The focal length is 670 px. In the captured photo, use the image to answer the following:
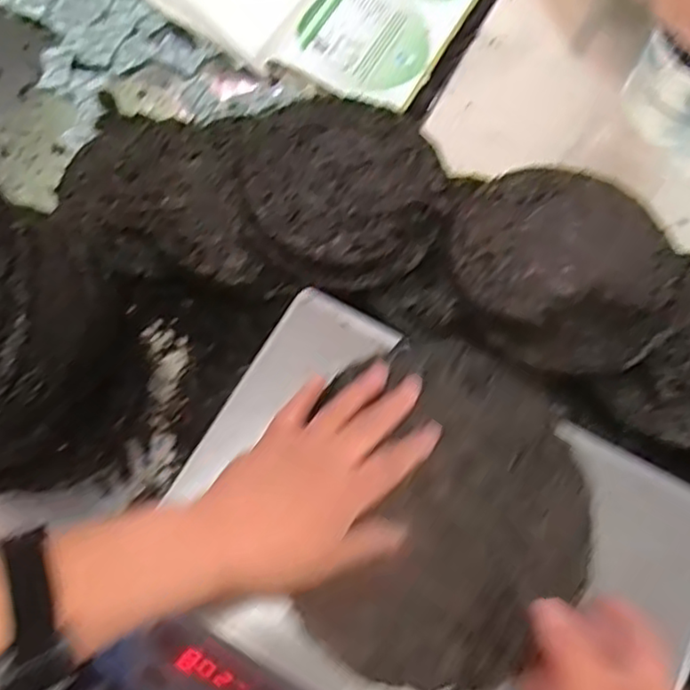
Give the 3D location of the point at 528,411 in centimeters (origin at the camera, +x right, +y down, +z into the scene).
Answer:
(12.0, 4.3, 43.9)

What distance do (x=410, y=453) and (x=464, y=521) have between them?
0.05 meters

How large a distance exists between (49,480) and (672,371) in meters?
0.56

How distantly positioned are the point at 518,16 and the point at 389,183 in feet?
1.21

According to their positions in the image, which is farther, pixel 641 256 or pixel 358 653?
pixel 641 256

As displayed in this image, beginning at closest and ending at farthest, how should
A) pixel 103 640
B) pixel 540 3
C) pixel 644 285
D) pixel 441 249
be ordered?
pixel 103 640
pixel 644 285
pixel 441 249
pixel 540 3

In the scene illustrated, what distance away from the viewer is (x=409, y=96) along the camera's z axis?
77.6cm

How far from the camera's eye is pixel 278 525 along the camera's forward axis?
36.2 centimetres

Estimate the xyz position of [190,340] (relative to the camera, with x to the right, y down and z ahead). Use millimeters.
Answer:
(-155, -4, 674)

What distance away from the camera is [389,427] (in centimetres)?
41.9

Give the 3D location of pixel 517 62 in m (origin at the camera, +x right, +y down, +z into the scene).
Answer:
(0.212, -0.348, 0.826)

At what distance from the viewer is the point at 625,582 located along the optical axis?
1.358 feet

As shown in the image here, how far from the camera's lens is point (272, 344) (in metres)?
0.48

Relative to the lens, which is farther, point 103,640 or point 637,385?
point 637,385

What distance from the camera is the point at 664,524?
0.43m

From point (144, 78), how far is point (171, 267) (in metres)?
0.29

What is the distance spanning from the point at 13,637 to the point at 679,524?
39.0cm

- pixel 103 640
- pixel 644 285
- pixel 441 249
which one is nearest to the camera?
pixel 103 640

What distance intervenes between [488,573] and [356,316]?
19.8cm

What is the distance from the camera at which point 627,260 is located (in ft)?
2.00

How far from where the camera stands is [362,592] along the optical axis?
38.3 cm

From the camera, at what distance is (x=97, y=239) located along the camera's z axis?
67.3 cm

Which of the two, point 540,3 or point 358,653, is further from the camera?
point 540,3
